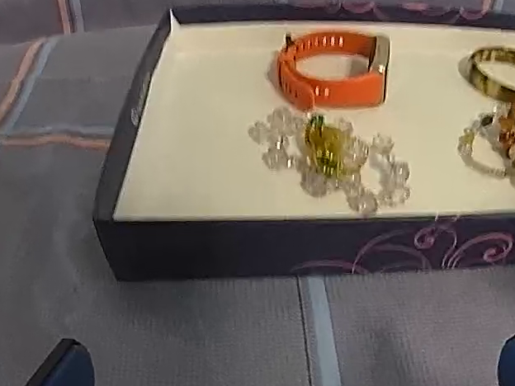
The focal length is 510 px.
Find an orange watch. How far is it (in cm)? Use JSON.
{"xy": [365, 89], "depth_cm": 25.4}
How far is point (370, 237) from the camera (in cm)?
17.1
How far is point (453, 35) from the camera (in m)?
0.311
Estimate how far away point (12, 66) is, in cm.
29.4
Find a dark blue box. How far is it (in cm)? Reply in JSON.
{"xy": [393, 242], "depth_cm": 17.4}
